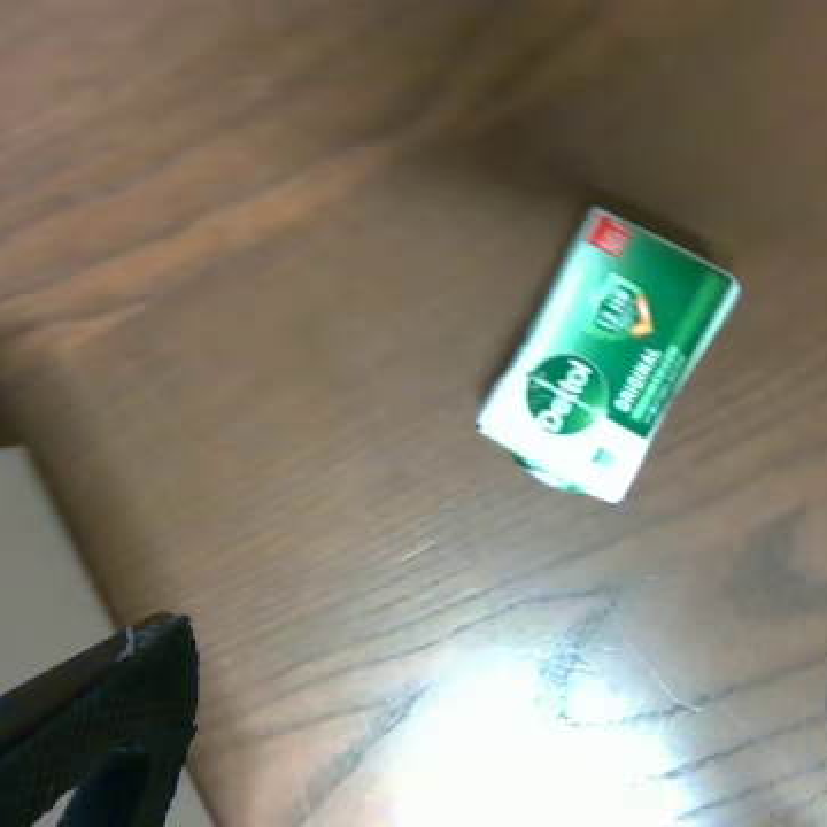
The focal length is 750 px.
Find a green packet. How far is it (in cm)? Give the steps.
Location: (637, 308)
Edge pixels: (540, 479), (669, 244)
Apparent span = √((669 − 540)² + (479 − 244)²) = 268 px
True span ≈ 9.0 cm
Distance = focal length × true span ÷ apparent span = 750 × 9.0 ÷ 268 = 25.2 cm
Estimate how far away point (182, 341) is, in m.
0.289
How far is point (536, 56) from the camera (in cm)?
27.7
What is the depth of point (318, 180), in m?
0.284
